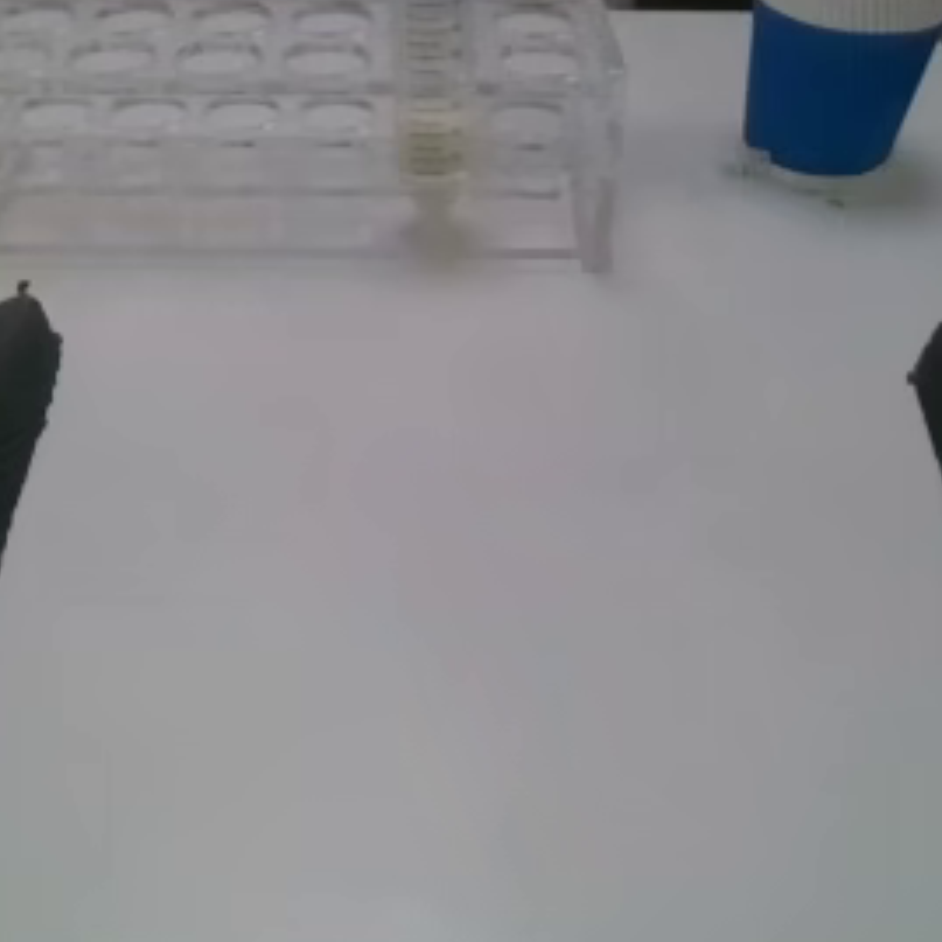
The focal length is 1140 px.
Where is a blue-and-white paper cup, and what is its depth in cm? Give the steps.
Pixel: (824, 64)
Edges: (754, 37), (932, 49)
Size in pixels = √((932 - 754)² + (49 - 37)²) = 178 px
Actual size ≈ 6.3 cm
Depth = focal length · actual size / size in pixels = 1140 · 6.3 / 178 = 40.3 cm
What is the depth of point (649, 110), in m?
0.513
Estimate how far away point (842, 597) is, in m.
0.297
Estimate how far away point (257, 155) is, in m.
0.397
